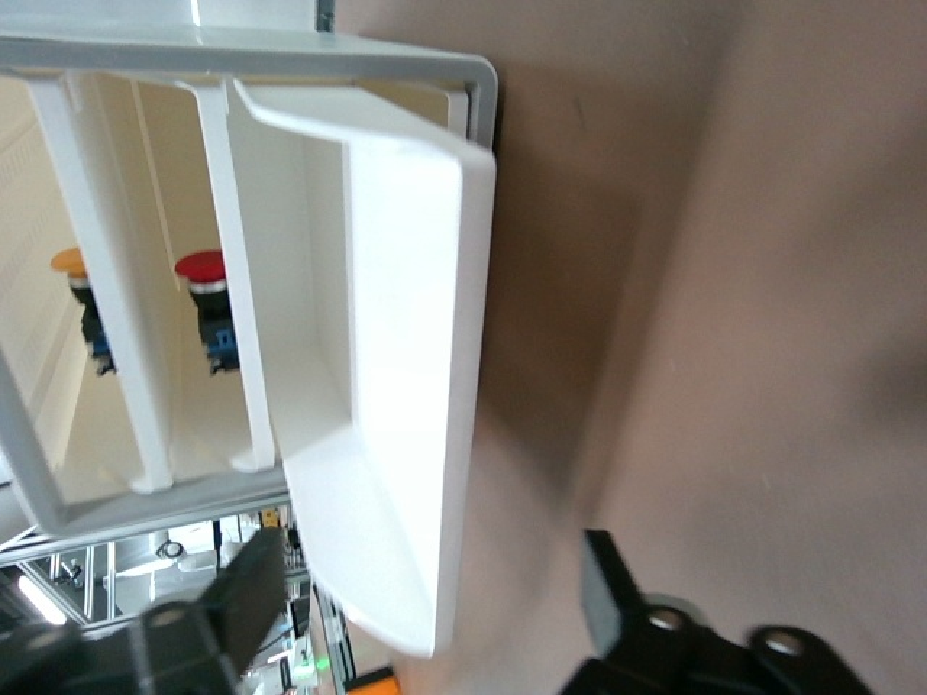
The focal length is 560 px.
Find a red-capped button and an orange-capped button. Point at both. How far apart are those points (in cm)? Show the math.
Red-capped button: at (204, 290), depth ≈ 35.0 cm
Orange-capped button: at (76, 281), depth ≈ 33.6 cm
Gap in the image plane ≈ 7.2 cm
Depth gap = 35.0 − 33.6 = 1.4 cm
Total distance = √(gap in the image plane² + depth gap²) = √(7.2² + 1.4²) = 7.3 cm
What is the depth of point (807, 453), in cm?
17.7
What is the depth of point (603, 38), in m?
0.241
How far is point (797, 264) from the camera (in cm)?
17.2
